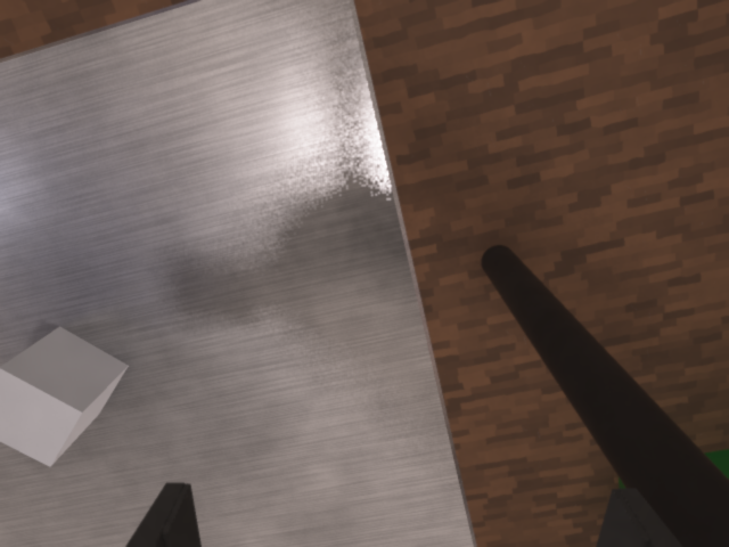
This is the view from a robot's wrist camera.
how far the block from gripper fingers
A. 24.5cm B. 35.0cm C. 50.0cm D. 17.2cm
D. 17.2cm

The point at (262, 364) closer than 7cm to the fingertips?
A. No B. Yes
A. No

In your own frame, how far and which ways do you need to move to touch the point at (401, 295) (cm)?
Right 0.8cm; up 1.5cm; forward 11.4cm.

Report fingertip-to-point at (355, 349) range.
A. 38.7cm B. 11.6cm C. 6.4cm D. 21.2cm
B. 11.6cm

